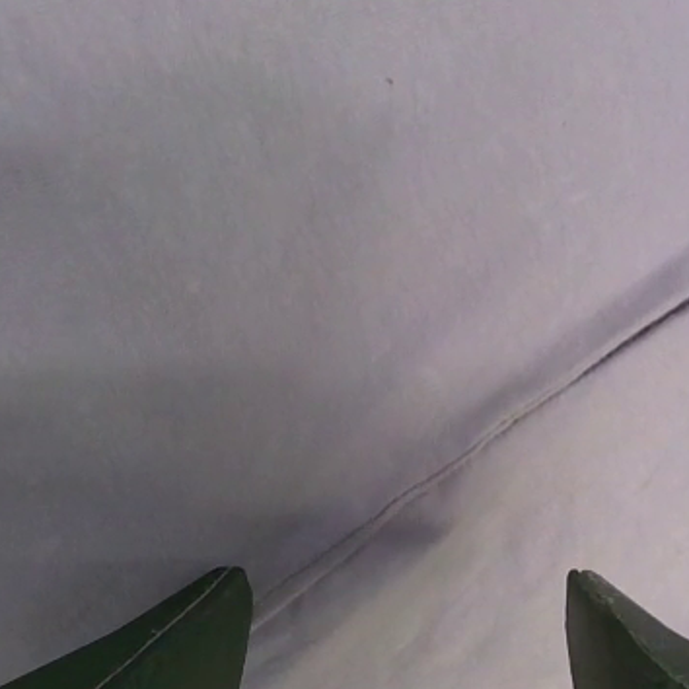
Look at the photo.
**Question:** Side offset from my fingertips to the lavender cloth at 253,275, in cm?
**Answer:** 2.5 to the left

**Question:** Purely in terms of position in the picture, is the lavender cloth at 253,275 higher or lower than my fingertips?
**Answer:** higher

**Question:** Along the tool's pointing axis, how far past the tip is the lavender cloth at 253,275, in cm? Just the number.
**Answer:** 3.2

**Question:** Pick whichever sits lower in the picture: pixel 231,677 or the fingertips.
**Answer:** pixel 231,677

